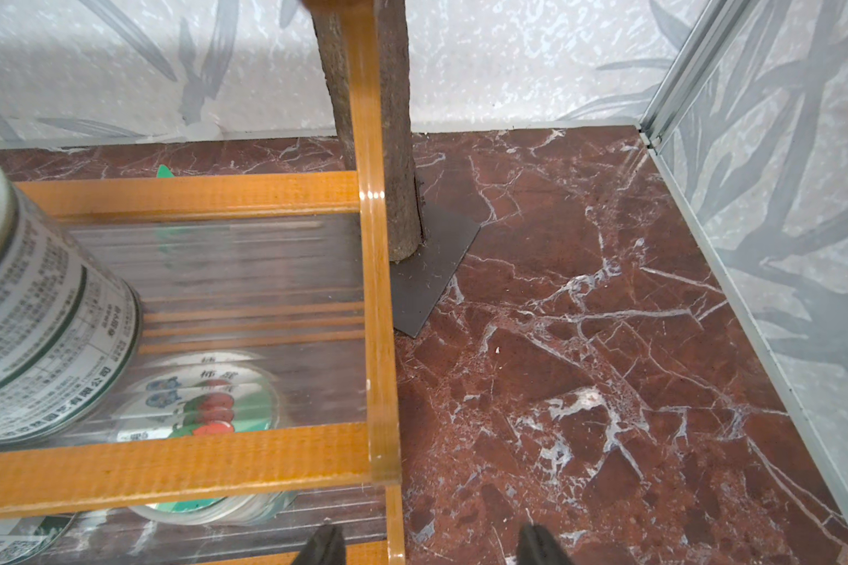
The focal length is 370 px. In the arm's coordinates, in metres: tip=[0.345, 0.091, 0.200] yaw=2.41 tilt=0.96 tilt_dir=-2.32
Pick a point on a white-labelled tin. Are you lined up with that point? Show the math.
White-labelled tin: at (27, 316)
Where the gripper would land if it went straight down: (422, 543)
Gap right in the image ≈ -0.121 m
Gap up in the image ≈ 0.054 m
Image right, in the arm's axes = (cos(yaw), sin(yaw)) = (cos(2.41), sin(2.41)) = (-0.744, 0.668)
Image up, in the arm's axes = (-sin(yaw), cos(yaw)) = (-0.668, -0.744)
Move = gap right * image right + gap up * image up = -0.121 * (-0.744, 0.668) + 0.054 * (-0.668, -0.744) = (0.054, -0.121) m
Goal = tip + move = (0.345, 0.091) + (0.054, -0.121) = (0.399, -0.030) m
Length of the move = sqrt(0.054^2 + (-0.121)^2) = 0.133 m
Lined up (within 0.02 m)? 0.133 >= 0.02, so no
